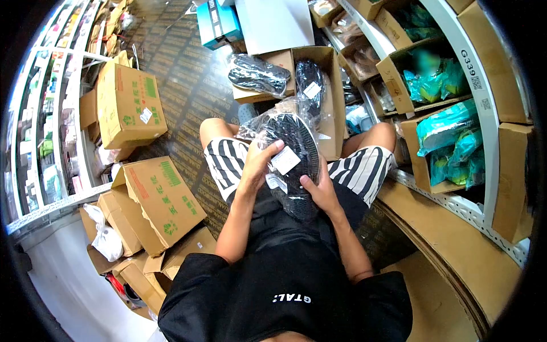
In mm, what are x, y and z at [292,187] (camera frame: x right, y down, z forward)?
(46, 33, 381)

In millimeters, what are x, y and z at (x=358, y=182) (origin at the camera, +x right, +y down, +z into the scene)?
(265, 31, 485)

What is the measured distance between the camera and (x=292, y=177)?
1.211 feet

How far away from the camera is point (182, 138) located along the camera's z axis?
3.734ft

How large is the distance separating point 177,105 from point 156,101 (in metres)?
0.21

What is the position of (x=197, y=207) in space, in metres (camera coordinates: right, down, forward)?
(-0.529, 0.253, 1.175)

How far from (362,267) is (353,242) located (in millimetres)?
82

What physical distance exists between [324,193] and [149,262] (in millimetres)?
1144

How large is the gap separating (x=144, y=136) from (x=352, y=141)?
4.054 feet

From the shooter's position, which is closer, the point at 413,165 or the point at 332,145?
the point at 413,165

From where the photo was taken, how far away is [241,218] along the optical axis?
39.7cm

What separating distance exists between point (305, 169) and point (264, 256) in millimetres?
236

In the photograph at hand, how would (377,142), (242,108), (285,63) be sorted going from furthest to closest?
1. (242,108)
2. (285,63)
3. (377,142)

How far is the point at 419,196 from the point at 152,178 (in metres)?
1.37

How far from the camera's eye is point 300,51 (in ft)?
1.77

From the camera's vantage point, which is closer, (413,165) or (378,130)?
(413,165)

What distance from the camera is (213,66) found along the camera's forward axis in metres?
1.01

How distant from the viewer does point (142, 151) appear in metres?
1.24

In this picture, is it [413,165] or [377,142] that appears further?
[377,142]

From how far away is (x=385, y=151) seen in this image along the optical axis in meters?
0.47

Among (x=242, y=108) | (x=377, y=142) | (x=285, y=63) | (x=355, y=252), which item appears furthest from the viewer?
(x=242, y=108)

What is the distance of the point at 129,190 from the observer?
29.07 inches

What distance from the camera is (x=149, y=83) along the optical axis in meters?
1.05
